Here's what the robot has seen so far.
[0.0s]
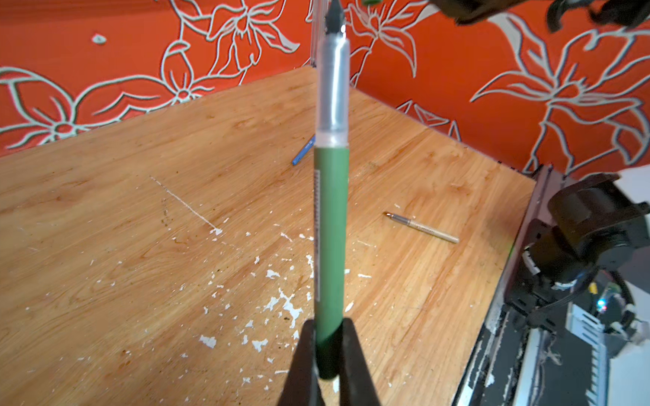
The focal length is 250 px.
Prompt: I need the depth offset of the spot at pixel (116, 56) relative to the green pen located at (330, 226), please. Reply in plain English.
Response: 40.4 centimeters behind.

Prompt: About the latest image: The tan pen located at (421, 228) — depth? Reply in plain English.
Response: Somewhere near 41.5 centimeters.

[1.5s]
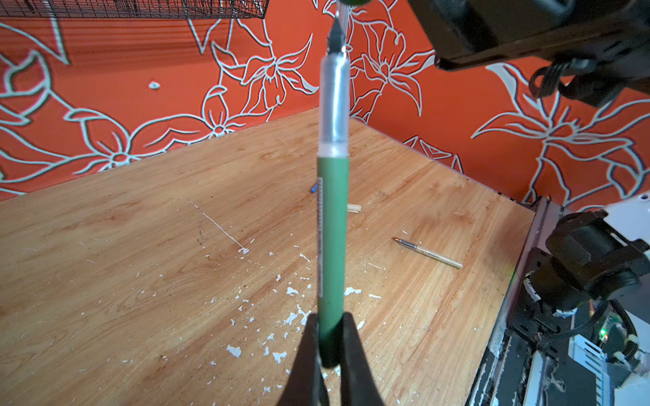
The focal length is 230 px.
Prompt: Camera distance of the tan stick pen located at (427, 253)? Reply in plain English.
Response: Around 41.3 centimeters.

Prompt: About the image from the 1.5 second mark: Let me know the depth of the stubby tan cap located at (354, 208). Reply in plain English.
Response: It's 47.2 centimeters away.

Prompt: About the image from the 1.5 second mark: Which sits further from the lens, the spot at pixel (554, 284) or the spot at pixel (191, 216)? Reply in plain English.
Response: The spot at pixel (191, 216) lies farther out.

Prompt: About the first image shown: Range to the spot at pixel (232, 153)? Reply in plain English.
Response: Roughly 49.4 centimeters.

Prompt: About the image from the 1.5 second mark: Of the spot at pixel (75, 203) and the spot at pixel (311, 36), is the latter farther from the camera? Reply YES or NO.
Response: YES.

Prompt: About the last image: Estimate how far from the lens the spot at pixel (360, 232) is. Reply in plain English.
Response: The camera is 44.0 centimeters from the spot at pixel (360, 232).

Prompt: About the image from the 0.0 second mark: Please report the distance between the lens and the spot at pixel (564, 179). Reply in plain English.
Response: 55.5 centimeters or so.

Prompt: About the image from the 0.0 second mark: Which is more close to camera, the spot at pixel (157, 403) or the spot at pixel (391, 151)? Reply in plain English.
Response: That would be the spot at pixel (157, 403).

